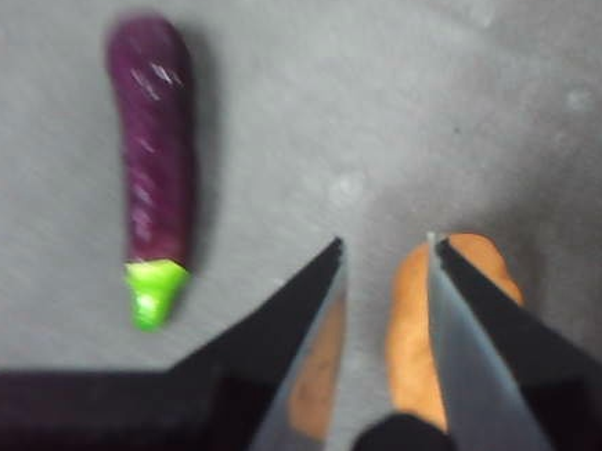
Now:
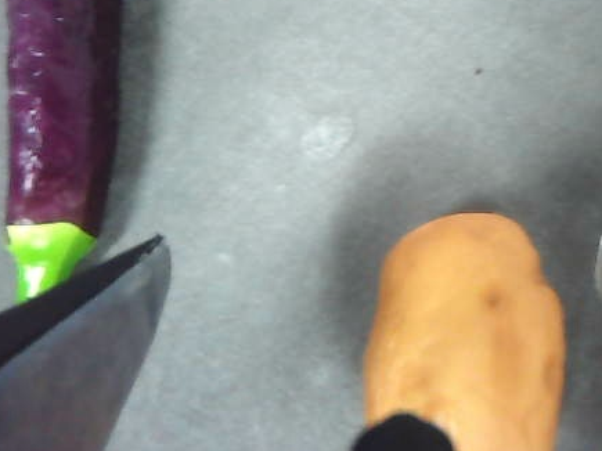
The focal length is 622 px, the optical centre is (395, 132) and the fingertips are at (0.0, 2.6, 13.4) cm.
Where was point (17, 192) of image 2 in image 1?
[136, 242]
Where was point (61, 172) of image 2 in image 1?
[165, 226]
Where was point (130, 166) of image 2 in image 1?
[205, 219]
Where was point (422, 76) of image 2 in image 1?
[415, 138]
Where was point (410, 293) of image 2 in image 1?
[413, 294]
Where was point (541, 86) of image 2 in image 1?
[505, 139]
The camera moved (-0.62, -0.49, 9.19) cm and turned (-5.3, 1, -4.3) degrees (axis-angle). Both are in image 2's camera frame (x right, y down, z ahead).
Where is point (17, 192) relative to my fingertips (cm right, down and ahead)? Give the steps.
Same point in image 1: (136, 242)
Lens distortion: small
Without the rotation = (136, 242) rotated by (5.3, -1, 4.3) degrees = (121, 164)
Parallax in x = 121 - 17 = 104 px
Pixels from centre = 121 - 395 = -274 px
Depth = (focal length · move right - pixels from centre · move ahead) / parallax = (622 · (-0.62) - (-274) · 9.19) / 104 = (-385.64 - (-2518.06)) / 104 = 2132.42 / 104 = 20.5 cm
Right of the camera = (x - centre x) · depth / focal length = (17 - 395) · 20.5 / 622 = -12.5 cm
Down from the camera = (y - centre y) · depth / focal length = (192 - 132) · 20.5 / 622 = 2.0 cm
Offset = (right, down, depth) - fingertips = (-12.5, 2.0, 20.5) - (0.0, 2.6, 13.4) = (-12.5, -0.6, 7.1) cm
Would the fingertips close on that exact spot? no
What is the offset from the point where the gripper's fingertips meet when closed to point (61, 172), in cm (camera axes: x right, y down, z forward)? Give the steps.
Same point in image 1: (165, 226)
Lens distortion: small
Without the rotation = (165, 226) rotated by (5.3, -1, 4.3) degrees = (150, 150)
Parallax in x = 150 - 61 = 89 px
Pixels from centre = 150 - 395 = -245 px
Depth = (focal length · move right - pixels from centre · move ahead) / parallax = (622 · (-0.62) - (-245) · 9.19) / 89 = (-385.64 - (-2251.55)) / 89 = 1865.91 / 89 = 21.0 cm
Right of the camera = (x - centre x) · depth / focal length = (61 - 395) · 21.0 / 622 = -11.3 cm
Down from the camera = (y - centre y) · depth / focal length = (172 - 132) · 21.0 / 622 = 1.4 cm
Offset = (right, down, depth) - fingertips = (-11.3, 1.4, 21.0) - (0.0, 2.6, 13.4) = (-11.3, -1.2, 7.6) cm
Would the fingertips close on that exact spot? no
